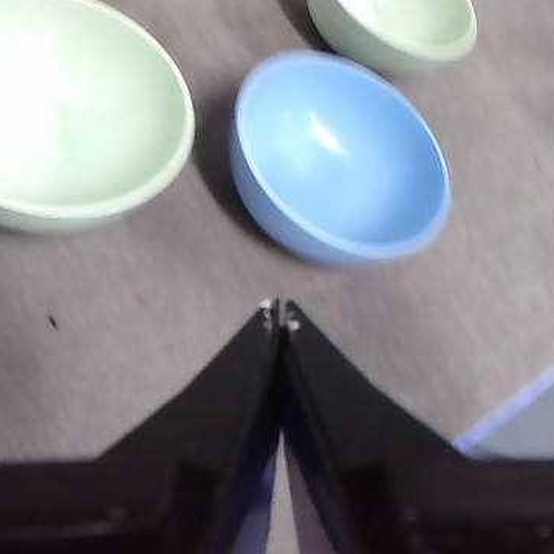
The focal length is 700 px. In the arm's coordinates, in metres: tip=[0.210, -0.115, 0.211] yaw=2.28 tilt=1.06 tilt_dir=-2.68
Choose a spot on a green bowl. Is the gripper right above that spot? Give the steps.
Green bowl: at (42, 112)
Going straight down, the gripper lands at: (79, 541)
Gap right in the picture: about -0.057 m
Gap up in the picture: about 0.201 m
Picture right, in the arm's axes = (cos(yaw), sin(yaw)) = (cos(2.28), sin(2.28)) = (-0.651, 0.759)
Picture up, in the arm's axes = (-sin(yaw), cos(yaw)) = (-0.759, -0.651)
Move = gap right * picture right + gap up * picture up = -0.057 * (-0.651, 0.759) + 0.201 * (-0.759, -0.651) = (-0.115, -0.174) m
New position = tip + move = (0.210, -0.115) + (-0.115, -0.174) = (0.095, -0.289) m
Length of the move = sqrt((-0.115)^2 + (-0.174)^2) = 0.209 m
Lined up (within 0.02 m)? 0.209 >= 0.02, so no
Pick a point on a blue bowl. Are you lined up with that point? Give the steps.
Blue bowl: at (341, 175)
Going straight down, the gripper lands at: (79, 541)
Gap right in the picture: about 0.126 m
Gap up in the picture: about 0.216 m
Picture right, in the arm's axes = (cos(yaw), sin(yaw)) = (cos(2.28), sin(2.28)) = (-0.651, 0.759)
Picture up, in the arm's axes = (-sin(yaw), cos(yaw)) = (-0.759, -0.651)
Move = gap right * picture right + gap up * picture up = 0.126 * (-0.651, 0.759) + 0.216 * (-0.759, -0.651) = (-0.246, -0.045) m
New position = tip + move = (0.210, -0.115) + (-0.246, -0.045) = (-0.036, -0.160) m
Length of the move = sqrt((-0.246)^2 + (-0.045)^2) = 0.250 m
Lined up (within 0.02 m)? 0.250 >= 0.02, so no
